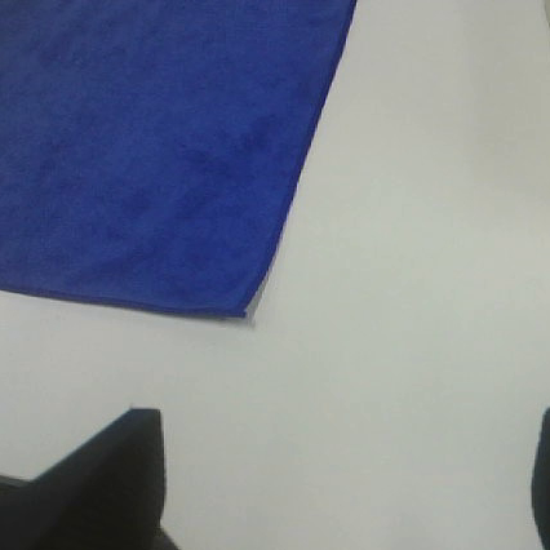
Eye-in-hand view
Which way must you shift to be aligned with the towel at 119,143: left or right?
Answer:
left
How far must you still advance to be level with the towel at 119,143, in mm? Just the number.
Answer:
345
